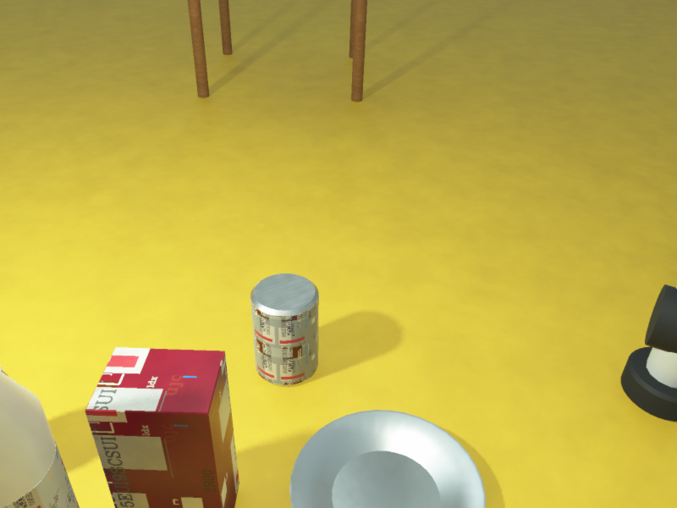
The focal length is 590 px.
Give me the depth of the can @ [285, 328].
0.623 m or so.
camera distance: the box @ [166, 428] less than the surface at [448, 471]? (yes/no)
yes
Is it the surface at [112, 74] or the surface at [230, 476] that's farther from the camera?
That would be the surface at [112, 74].
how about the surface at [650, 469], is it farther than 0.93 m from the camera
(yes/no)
no
